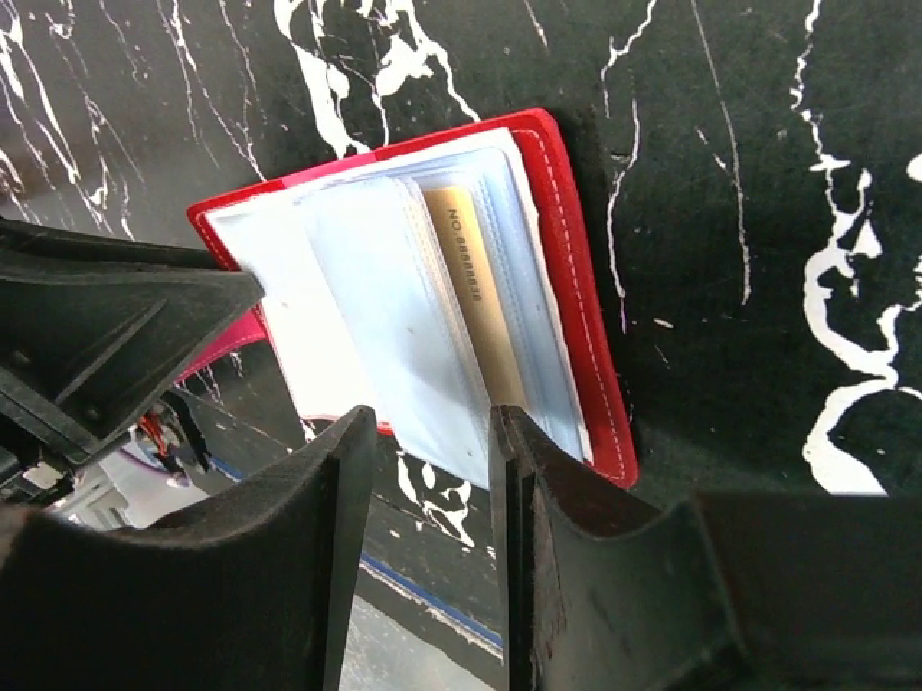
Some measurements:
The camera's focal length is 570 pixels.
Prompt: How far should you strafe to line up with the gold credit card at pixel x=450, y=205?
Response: right: 0.6 centimeters

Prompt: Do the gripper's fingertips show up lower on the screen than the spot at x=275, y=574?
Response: no

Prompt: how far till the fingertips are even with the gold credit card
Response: around 3.0 centimeters

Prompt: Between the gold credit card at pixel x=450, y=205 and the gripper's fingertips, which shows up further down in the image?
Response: the gripper's fingertips

